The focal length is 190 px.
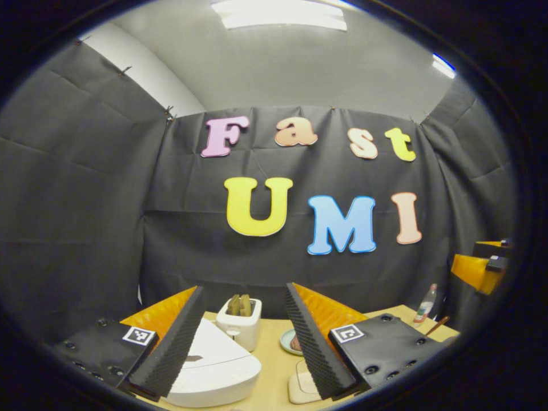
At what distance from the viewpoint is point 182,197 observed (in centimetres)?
96.7

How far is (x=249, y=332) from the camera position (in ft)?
1.457

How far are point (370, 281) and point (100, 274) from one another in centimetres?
134.0

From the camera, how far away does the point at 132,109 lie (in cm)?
75.8

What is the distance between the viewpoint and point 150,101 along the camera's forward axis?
916 mm

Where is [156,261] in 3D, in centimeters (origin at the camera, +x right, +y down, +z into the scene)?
(-68.8, 38.4, 87.3)

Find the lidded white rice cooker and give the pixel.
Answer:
(218,368)

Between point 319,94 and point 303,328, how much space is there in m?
2.814

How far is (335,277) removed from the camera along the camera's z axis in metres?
0.752

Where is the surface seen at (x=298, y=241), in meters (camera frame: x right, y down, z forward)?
(0.116, 0.187, 0.833)

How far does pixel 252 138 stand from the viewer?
1.042 m

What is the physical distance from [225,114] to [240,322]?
1.384 m

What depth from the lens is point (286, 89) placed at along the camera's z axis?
213.0 cm

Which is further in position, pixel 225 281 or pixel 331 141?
pixel 331 141

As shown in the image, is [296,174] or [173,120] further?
[173,120]

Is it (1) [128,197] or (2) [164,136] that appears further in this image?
(2) [164,136]

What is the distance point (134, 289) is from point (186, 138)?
121.8cm

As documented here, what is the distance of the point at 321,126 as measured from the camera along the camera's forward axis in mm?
979
